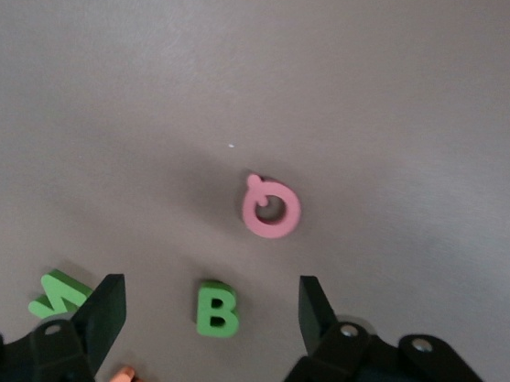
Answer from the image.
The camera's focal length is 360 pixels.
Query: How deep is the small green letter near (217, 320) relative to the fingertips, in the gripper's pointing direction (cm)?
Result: approx. 5.2 centimeters
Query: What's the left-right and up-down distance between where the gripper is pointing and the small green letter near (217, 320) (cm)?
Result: right: 0.0 centimeters, down: 3.8 centimeters
